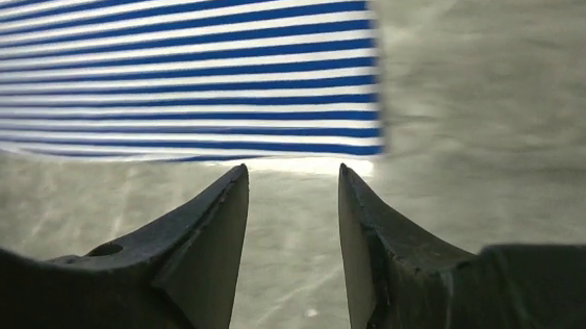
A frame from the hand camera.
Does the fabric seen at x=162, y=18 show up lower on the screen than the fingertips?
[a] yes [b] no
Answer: b
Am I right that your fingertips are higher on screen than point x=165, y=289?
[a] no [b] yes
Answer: b
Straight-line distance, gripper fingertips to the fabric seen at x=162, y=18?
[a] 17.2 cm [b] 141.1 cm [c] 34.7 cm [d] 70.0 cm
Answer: a
